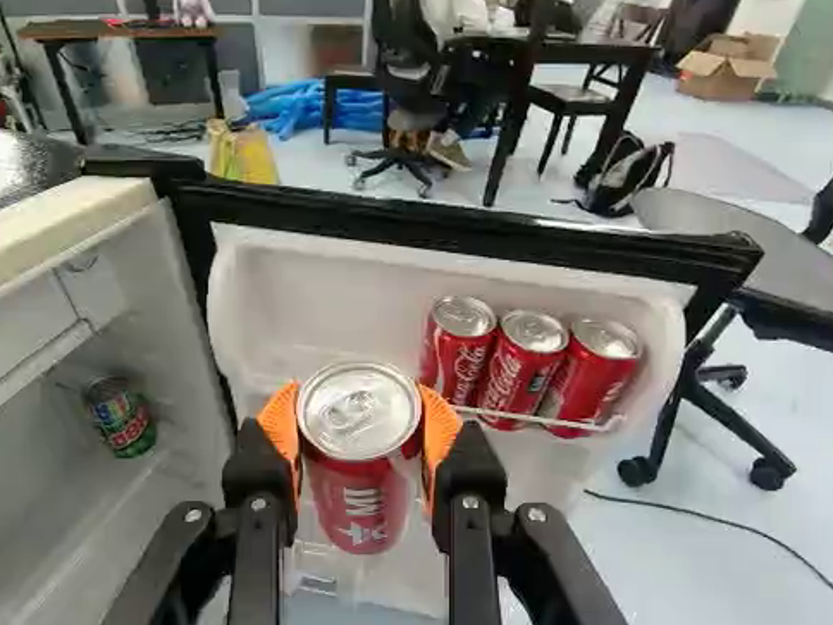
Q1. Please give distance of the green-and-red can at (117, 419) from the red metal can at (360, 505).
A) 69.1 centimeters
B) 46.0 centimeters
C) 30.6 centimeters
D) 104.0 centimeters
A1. B

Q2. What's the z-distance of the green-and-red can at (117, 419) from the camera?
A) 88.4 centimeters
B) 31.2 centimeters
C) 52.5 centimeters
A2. C

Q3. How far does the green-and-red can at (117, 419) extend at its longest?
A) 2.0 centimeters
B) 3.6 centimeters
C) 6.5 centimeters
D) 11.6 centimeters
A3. D

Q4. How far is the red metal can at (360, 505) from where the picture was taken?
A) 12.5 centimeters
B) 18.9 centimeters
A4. B

